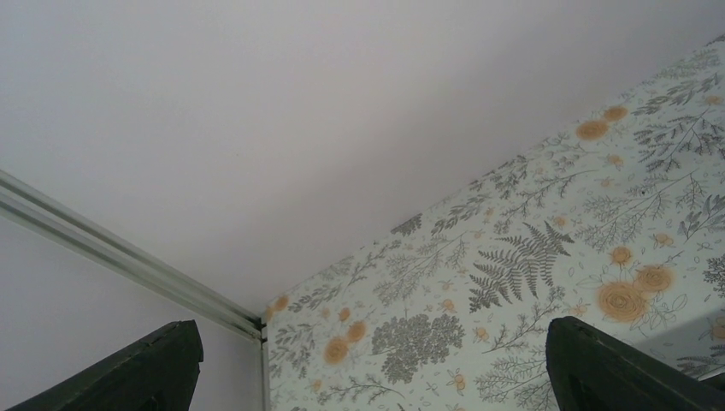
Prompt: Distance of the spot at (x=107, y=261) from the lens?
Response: It's about 19.2 in away.

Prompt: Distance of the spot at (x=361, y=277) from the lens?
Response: It's about 23.5 in away.

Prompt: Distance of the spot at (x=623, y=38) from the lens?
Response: It's about 19.5 in away.

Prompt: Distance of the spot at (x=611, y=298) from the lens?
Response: It's about 15.8 in away.

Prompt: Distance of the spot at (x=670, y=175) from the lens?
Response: It's about 17.5 in away.

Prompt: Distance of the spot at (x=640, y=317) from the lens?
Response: It's about 14.8 in away.

